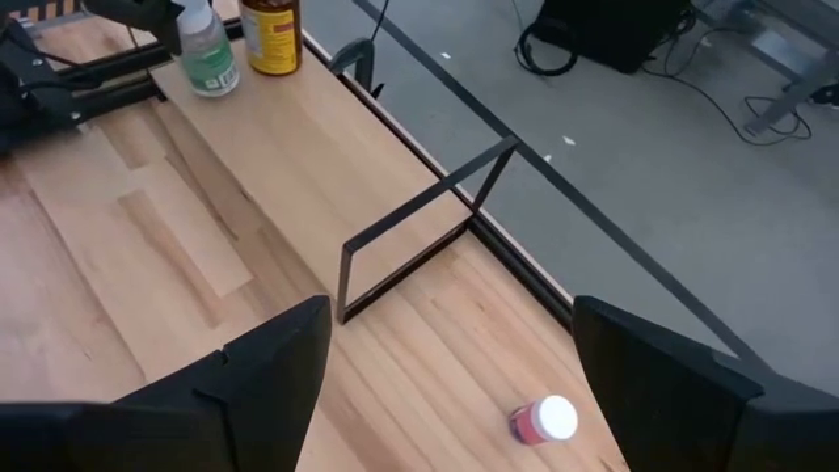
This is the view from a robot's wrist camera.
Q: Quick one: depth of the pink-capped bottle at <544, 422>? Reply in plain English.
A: The pink-capped bottle at <544, 422> sits 0.384 meters from the camera.
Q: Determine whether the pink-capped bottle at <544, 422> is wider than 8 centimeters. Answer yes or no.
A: No.
